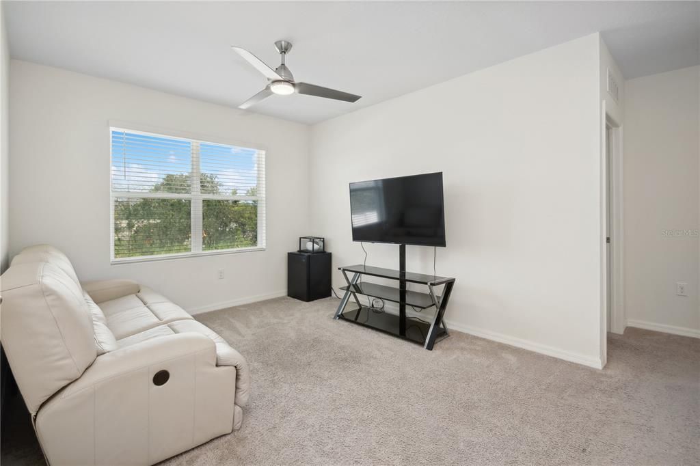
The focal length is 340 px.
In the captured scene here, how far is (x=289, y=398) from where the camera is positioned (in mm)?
2121

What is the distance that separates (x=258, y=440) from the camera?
68.1 inches

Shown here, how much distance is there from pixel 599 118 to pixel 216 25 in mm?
2846

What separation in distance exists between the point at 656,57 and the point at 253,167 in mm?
4202

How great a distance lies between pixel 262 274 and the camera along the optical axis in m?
4.52

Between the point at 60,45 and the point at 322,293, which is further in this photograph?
the point at 322,293

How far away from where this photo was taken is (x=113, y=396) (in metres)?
1.42

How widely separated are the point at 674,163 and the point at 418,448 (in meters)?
3.48

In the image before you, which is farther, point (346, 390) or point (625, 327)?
point (625, 327)

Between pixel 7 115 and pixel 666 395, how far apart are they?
5.04m

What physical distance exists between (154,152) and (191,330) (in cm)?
235

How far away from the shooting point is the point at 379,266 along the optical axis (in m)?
4.08

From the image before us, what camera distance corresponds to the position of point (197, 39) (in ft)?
8.30

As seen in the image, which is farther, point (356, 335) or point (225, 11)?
point (356, 335)

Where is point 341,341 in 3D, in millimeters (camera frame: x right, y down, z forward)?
(-78, 987, 3082)

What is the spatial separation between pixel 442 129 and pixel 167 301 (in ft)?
9.86

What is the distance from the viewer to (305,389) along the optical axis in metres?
2.24

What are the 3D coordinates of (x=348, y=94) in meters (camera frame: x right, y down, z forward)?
(-0.01, -1.15, 2.82)

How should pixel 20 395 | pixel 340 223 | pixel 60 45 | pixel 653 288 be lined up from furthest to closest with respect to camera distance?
1. pixel 340 223
2. pixel 653 288
3. pixel 60 45
4. pixel 20 395

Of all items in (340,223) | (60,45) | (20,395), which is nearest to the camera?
(20,395)

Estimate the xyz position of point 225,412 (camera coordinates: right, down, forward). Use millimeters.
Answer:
(-641, 922, 1738)

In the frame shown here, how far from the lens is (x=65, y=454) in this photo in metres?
1.35

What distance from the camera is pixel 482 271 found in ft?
10.4
